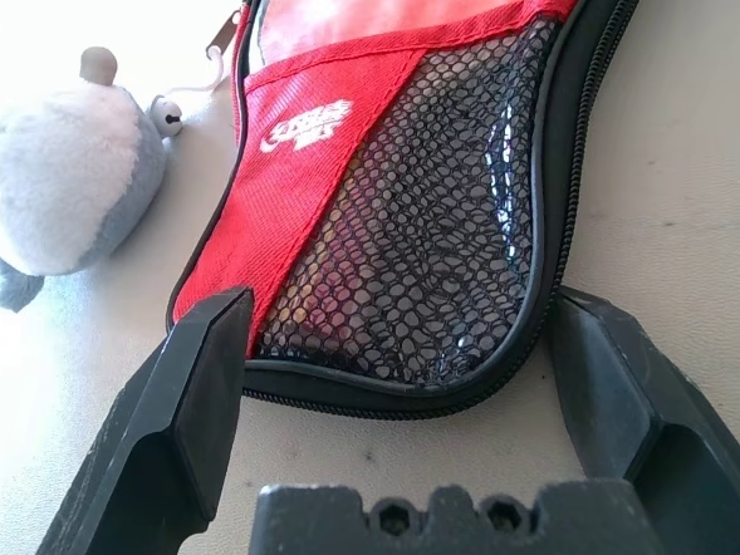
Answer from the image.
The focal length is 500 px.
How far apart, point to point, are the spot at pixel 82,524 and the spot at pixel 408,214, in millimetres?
102 mm
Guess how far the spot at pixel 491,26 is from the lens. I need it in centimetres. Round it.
16 cm
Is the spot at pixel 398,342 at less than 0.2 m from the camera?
yes
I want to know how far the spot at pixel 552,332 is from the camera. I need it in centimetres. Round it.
12 cm
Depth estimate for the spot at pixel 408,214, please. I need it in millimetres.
137 mm
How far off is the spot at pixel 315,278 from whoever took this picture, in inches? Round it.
5 in
